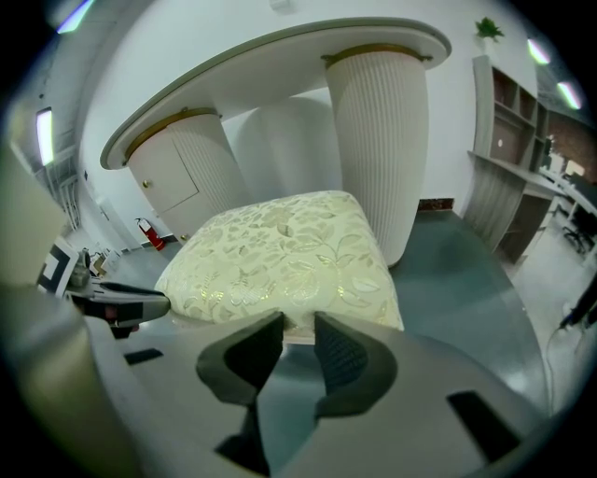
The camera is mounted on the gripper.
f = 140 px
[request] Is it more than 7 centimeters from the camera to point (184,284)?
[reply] yep
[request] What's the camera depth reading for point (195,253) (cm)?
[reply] 17.3
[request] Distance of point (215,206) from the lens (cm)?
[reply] 43.2
